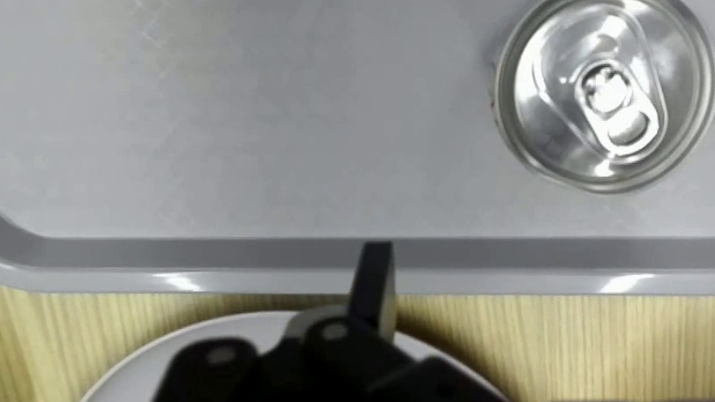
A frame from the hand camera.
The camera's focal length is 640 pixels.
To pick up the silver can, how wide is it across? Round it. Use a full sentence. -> Measured across, the silver can comes to 2 in.
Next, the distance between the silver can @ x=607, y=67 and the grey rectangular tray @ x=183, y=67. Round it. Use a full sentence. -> The silver can @ x=607, y=67 and the grey rectangular tray @ x=183, y=67 are 7 in apart.
